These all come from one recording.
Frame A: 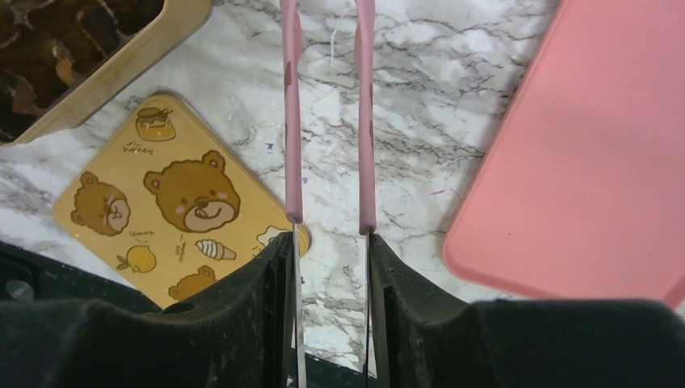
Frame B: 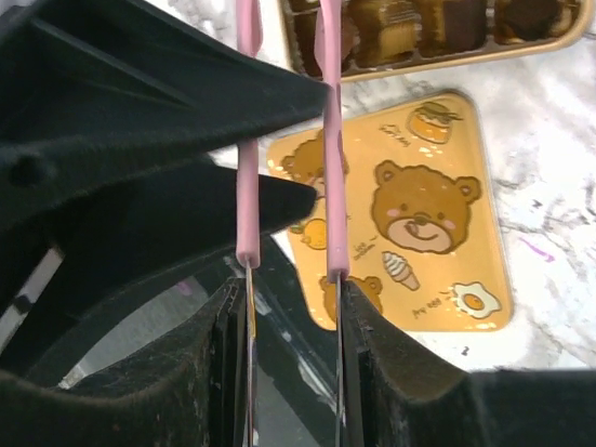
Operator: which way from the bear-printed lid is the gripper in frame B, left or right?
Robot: left
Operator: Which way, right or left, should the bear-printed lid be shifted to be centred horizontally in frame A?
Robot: right
